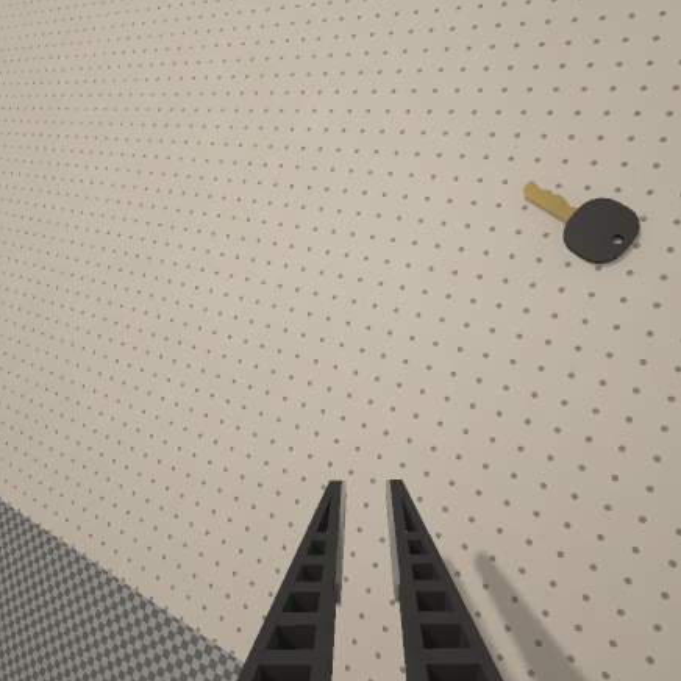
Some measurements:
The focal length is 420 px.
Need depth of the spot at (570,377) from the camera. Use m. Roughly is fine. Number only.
0.16
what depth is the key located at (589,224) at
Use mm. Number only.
169
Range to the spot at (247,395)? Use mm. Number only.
226
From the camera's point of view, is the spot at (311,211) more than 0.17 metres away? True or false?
true
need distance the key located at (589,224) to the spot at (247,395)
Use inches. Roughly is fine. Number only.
7
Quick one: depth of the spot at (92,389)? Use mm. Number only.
274
